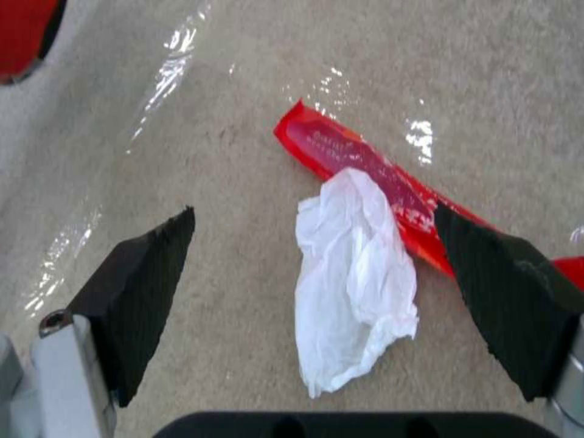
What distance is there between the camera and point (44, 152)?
368 mm

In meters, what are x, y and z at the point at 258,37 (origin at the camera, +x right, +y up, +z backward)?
(-0.035, 0.144, -0.312)

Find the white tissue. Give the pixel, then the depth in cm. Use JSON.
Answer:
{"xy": [353, 280], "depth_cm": 19.5}

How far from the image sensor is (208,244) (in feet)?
0.84

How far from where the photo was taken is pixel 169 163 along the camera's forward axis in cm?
29.9

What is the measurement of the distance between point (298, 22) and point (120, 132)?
218 mm

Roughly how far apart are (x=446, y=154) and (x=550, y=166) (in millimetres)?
62

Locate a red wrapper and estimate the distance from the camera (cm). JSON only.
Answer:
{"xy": [389, 182], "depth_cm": 20.8}

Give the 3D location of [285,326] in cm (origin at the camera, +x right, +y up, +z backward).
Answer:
(-0.5, -5.8, -21.7)

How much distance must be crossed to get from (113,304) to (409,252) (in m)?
0.19

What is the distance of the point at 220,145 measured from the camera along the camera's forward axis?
0.29m

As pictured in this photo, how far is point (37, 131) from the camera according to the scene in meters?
0.38

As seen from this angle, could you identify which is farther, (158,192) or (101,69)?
(101,69)

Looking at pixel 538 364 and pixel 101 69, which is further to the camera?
pixel 101 69

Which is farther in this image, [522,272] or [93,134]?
[93,134]

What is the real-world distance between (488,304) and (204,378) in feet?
0.64

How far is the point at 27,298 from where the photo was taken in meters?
0.30

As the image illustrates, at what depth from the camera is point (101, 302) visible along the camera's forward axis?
0.07 metres

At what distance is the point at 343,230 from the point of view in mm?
212
